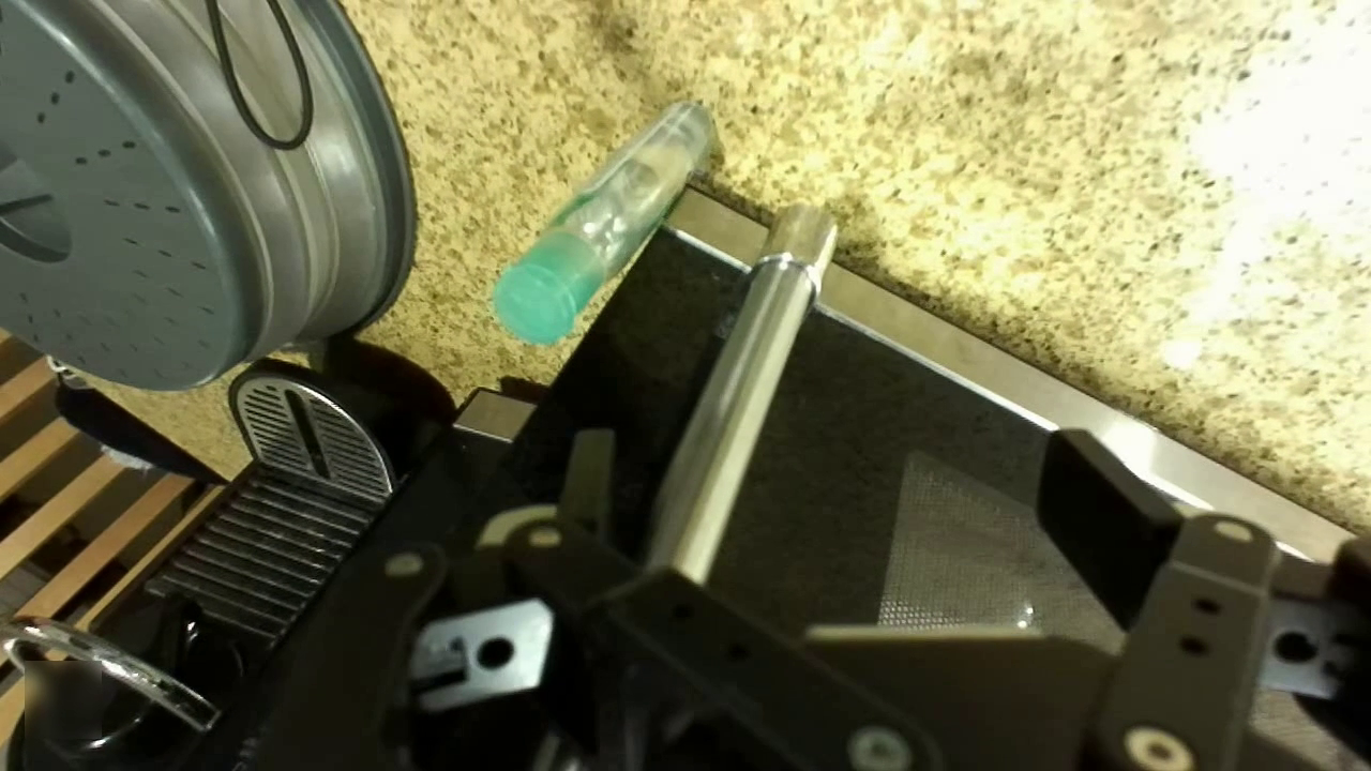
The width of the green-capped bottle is 2.4 cm.
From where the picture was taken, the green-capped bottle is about 22.0 cm away.
